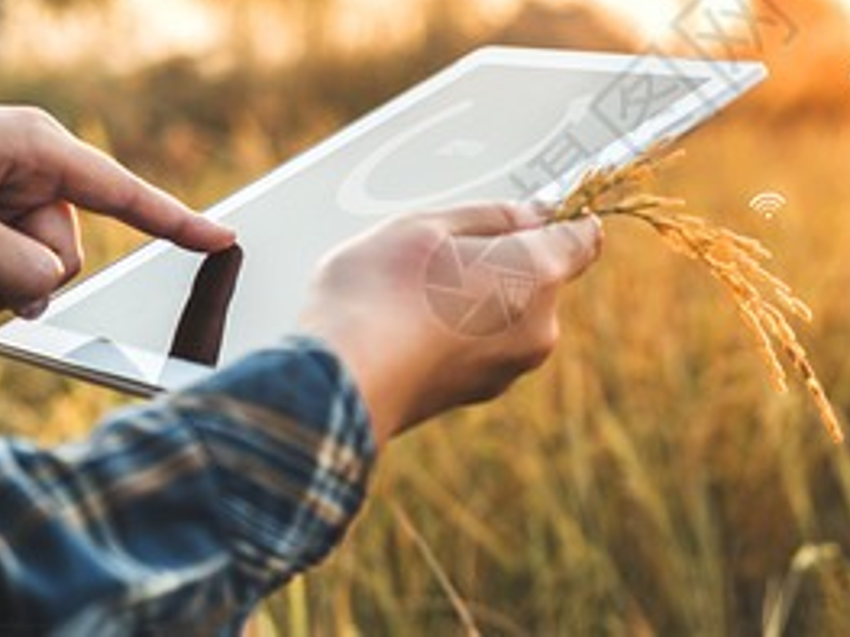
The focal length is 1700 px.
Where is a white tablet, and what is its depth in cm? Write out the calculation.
Position in the image: (366, 185)
Edges: (4, 354), (754, 63)
Size in pixels = sqrt((754 - 4)^2 + (354 - 63)^2) = 804 px
Physical size: about 28.6 cm
Distance = focal length * physical size / size in pixels = 1700 * 28.6 / 804 = 60.5 cm
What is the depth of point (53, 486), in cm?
41.1
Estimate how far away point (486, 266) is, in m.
0.478
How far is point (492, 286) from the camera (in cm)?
48.1
